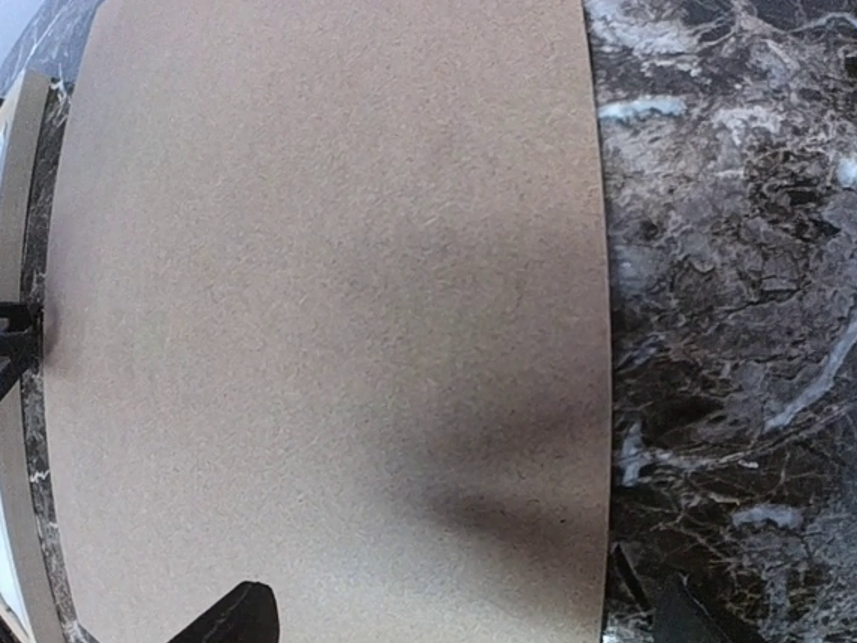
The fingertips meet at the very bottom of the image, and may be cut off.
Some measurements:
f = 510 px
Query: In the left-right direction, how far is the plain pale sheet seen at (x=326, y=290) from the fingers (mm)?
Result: 37 millimeters left.
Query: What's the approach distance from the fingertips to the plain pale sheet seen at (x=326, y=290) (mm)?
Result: About 64 millimeters.
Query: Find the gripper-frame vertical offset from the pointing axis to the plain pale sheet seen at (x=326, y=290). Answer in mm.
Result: 46 millimeters up.
